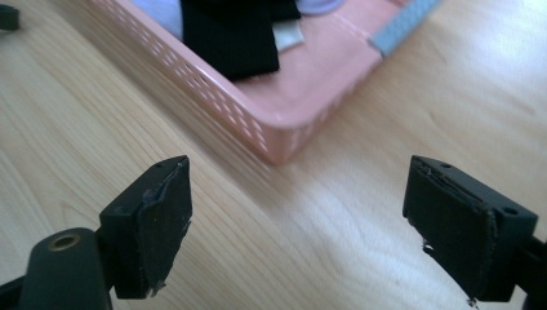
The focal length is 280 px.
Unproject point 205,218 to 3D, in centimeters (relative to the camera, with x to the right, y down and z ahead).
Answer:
(-4.6, 4.3, 19.1)

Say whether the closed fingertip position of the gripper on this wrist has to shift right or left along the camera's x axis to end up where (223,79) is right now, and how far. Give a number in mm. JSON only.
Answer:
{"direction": "left", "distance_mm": 32}

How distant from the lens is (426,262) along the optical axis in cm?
17.5

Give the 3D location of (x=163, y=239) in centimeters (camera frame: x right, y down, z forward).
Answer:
(-2.9, 2.3, 7.5)

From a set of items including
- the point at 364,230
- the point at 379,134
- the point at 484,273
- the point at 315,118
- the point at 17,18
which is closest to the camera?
the point at 484,273

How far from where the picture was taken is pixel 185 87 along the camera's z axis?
23.0 centimetres

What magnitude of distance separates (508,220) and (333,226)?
0.129m

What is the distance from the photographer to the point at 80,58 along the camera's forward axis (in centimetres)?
24.9

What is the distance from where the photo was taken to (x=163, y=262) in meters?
0.075

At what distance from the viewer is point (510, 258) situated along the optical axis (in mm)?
63

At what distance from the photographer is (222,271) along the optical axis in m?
0.179

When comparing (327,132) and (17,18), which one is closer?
(327,132)

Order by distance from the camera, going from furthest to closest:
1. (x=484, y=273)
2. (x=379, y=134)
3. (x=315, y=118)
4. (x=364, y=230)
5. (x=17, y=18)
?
(x=17, y=18), (x=379, y=134), (x=364, y=230), (x=315, y=118), (x=484, y=273)

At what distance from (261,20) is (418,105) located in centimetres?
14.0

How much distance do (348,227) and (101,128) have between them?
20.2 centimetres

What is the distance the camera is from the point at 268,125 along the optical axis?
122mm

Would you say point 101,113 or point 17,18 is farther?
point 17,18

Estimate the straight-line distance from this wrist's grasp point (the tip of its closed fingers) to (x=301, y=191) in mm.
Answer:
85

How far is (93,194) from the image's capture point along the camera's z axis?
20.2cm

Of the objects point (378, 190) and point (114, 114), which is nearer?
point (378, 190)

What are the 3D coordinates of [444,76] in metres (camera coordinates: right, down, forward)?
(0.138, -0.063, 0.223)

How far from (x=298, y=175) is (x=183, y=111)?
0.104 meters

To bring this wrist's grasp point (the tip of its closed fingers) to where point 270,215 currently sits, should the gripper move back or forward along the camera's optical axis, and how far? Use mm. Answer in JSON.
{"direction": "forward", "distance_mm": 78}

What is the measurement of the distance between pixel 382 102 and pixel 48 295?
0.219 metres

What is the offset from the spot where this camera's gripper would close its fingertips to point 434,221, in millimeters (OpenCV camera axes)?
(38, 11, -32)

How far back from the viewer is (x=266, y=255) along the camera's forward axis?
18.1cm
